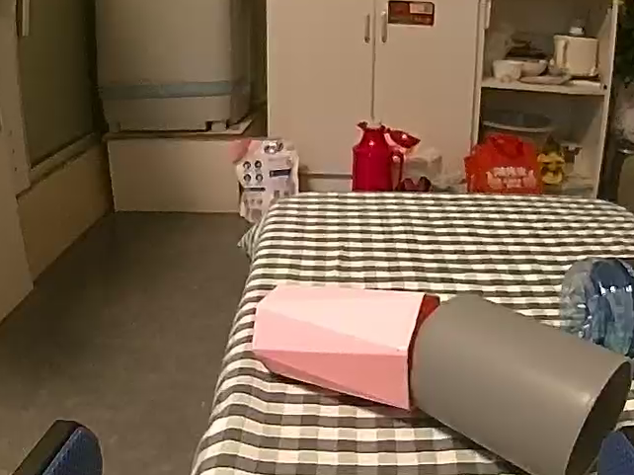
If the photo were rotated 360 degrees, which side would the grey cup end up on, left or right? Right.
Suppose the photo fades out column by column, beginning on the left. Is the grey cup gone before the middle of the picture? No.
